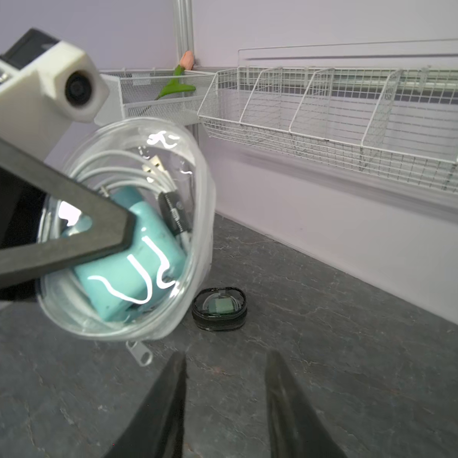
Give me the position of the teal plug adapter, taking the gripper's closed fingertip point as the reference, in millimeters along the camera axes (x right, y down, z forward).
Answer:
-36, -32, 6
